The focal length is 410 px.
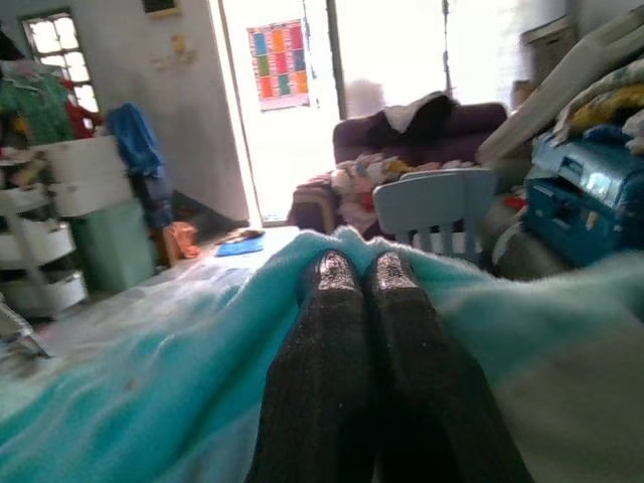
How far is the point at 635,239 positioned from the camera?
0.860 m

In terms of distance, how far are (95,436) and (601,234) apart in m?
1.106

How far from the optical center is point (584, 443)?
71 mm

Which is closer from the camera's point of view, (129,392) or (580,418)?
(580,418)

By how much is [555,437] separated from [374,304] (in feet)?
0.130

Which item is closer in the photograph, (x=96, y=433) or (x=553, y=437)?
(x=553, y=437)

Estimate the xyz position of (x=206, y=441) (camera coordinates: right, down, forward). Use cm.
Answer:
(-2.4, 4.3, 8.6)

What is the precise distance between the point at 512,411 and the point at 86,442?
0.092m

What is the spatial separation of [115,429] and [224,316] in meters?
0.033

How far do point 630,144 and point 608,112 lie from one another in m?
0.178

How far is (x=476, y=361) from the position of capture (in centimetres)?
6.3

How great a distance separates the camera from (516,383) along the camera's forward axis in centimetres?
7.9

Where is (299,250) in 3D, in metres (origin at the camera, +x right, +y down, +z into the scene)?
(-0.006, 0.003, 0.105)

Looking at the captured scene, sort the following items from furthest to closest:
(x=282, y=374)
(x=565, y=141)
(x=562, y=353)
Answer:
(x=565, y=141)
(x=562, y=353)
(x=282, y=374)

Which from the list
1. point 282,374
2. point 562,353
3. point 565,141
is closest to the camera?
point 282,374

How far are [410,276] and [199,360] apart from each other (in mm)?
51

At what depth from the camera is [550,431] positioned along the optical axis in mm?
73

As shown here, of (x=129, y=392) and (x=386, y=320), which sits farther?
(x=129, y=392)

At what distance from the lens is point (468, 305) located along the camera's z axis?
9.2cm

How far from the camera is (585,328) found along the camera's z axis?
83mm

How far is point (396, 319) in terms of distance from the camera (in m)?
0.068

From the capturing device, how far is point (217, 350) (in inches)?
3.70

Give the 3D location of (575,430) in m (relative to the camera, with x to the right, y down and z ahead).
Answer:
(0.045, 0.034, 0.073)
